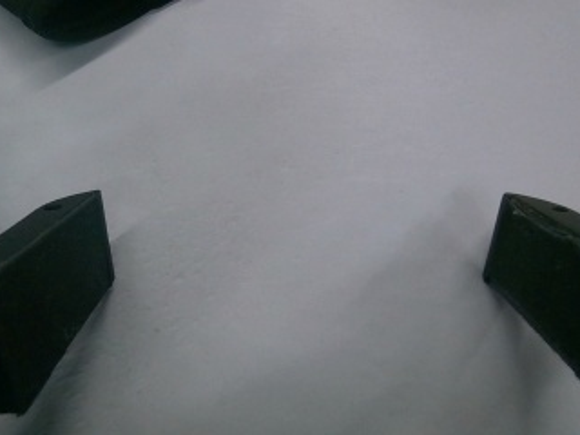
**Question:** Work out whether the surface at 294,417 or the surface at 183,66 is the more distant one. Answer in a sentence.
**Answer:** Ranking the surface at 294,417 and the surface at 183,66 by depth, the farther comes out as the surface at 183,66.

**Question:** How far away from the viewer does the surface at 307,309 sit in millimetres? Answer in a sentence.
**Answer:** Along the camera's viewing axis, the surface at 307,309 is 92 mm out.

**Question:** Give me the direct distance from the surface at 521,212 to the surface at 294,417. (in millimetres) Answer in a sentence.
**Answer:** From the surface at 521,212 to the surface at 294,417 it is 61 mm.

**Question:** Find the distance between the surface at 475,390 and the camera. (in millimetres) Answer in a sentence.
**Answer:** The surface at 475,390 lies at roughly 87 mm from the camera.

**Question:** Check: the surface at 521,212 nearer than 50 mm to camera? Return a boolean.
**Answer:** false

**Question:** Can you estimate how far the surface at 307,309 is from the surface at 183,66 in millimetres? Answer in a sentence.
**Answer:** The distance separating the surface at 183,66 and the surface at 307,309 is roughly 83 mm.

